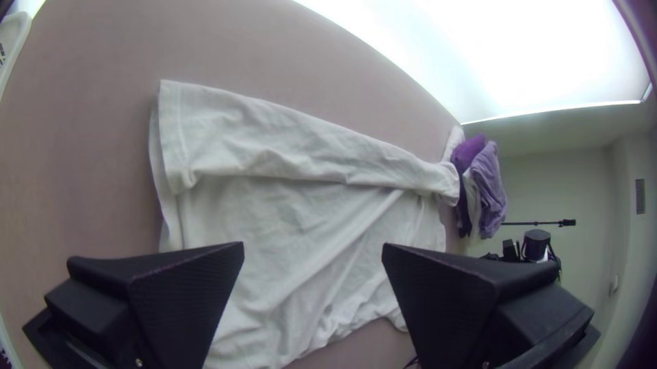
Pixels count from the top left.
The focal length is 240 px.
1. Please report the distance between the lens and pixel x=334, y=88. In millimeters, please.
337 mm
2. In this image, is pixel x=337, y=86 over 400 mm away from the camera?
No
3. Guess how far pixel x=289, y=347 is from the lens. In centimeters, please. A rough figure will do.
24 cm
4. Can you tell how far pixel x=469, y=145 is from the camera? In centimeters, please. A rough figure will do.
57 cm
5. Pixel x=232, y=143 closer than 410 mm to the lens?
Yes
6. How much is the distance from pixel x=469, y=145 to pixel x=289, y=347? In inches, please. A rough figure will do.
26 in
